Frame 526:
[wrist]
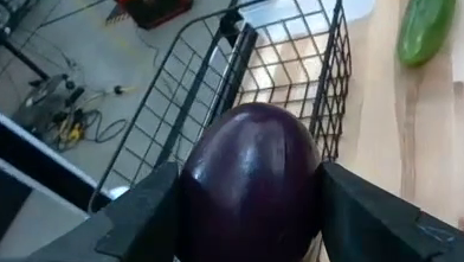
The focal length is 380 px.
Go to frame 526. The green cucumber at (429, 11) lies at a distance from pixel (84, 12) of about 184.4 inches.
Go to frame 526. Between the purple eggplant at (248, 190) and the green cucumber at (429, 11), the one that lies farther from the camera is the green cucumber.
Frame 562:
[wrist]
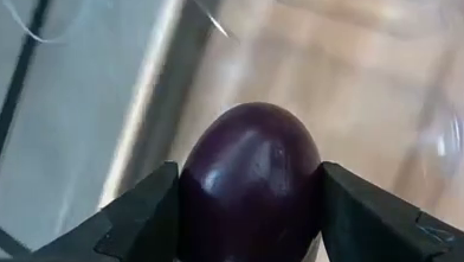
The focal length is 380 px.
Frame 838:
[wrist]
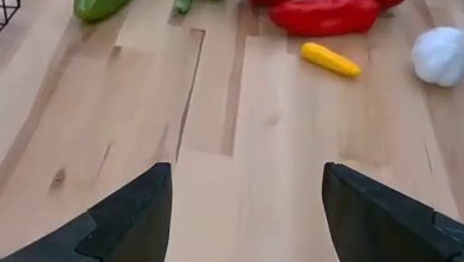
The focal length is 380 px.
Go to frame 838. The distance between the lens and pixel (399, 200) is 3.2 inches.
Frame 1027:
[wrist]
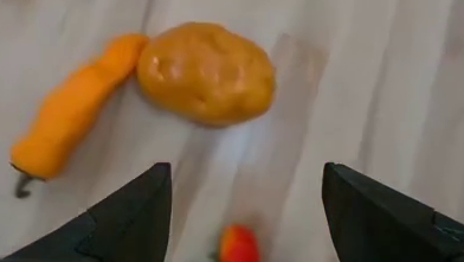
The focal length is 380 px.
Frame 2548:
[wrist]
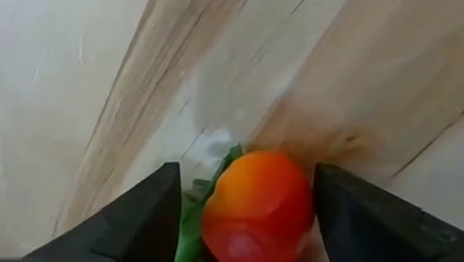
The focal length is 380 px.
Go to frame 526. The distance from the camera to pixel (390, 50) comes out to 18.2 inches.
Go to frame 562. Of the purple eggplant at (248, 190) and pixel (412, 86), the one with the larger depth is pixel (412, 86).
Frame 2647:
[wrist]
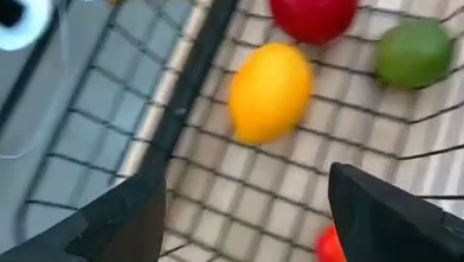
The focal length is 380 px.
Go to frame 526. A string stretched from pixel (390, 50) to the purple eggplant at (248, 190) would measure 16.7 inches.
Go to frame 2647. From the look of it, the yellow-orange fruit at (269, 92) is 10.4 inches from the camera.
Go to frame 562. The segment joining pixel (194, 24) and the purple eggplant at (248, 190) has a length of 6.8 inches.
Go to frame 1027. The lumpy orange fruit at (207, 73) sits 9.3 inches from the camera.
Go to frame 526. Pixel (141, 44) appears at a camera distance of 120.4 inches.
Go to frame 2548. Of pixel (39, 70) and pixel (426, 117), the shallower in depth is pixel (426, 117).
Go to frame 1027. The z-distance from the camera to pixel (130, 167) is 11.0 inches.
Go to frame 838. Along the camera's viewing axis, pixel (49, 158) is 11.6 inches out.
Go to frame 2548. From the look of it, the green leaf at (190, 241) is 4.8 inches from the camera.
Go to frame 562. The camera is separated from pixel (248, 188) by 3.9 inches.
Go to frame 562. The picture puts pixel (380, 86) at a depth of 8.5 inches.
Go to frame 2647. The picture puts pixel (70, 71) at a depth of 55.0 inches.
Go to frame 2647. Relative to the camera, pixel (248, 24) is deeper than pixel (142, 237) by 10.1 inches.
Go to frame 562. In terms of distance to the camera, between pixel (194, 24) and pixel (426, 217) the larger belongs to pixel (194, 24).
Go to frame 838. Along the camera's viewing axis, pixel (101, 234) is 2.6 inches out.
